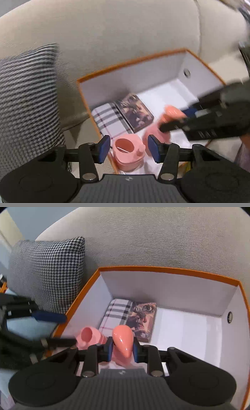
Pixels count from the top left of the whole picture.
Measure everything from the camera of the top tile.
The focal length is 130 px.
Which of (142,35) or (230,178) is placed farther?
(142,35)

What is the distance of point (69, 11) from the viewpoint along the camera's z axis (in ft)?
0.59

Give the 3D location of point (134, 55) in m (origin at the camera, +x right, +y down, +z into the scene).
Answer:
(0.022, -0.108, 0.291)

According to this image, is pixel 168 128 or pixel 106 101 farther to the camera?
pixel 106 101

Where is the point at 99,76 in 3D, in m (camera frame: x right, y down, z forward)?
(-0.052, -0.052, 0.257)

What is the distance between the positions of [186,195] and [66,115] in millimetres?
298

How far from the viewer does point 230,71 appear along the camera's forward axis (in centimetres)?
44.9

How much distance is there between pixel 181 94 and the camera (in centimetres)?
36.8

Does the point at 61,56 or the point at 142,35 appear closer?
the point at 61,56

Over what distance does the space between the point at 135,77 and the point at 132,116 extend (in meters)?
0.09

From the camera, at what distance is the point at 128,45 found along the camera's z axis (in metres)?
0.27

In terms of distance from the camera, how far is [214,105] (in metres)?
0.17

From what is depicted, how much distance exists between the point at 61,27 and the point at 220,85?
362 mm

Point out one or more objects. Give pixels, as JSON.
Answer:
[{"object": "pink cup", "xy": [128, 152]}]

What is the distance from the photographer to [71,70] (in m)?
0.24

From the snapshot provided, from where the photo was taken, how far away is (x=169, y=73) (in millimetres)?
351

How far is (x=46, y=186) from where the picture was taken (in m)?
0.04

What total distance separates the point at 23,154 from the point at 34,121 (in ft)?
0.22
